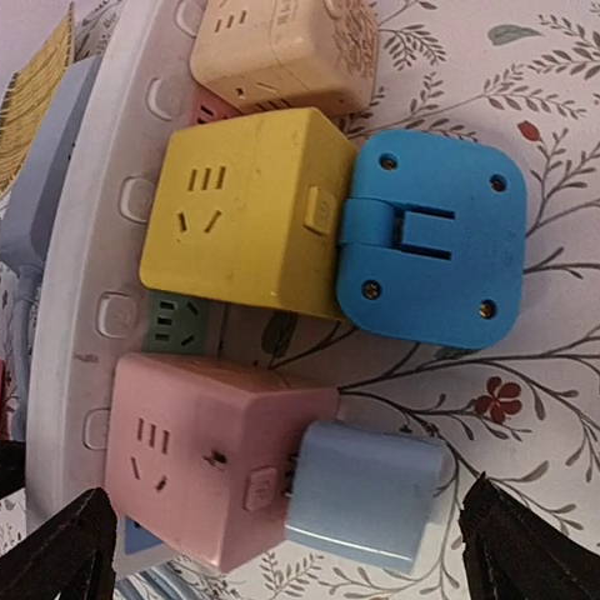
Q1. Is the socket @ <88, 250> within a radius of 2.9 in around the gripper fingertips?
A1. no

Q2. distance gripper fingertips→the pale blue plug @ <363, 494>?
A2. 2.7 cm

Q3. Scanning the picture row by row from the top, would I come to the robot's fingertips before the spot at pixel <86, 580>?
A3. yes

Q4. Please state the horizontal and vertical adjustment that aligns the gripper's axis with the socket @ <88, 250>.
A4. 6.5 cm left and 4.6 cm up

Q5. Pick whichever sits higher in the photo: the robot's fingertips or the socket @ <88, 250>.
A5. the socket @ <88, 250>

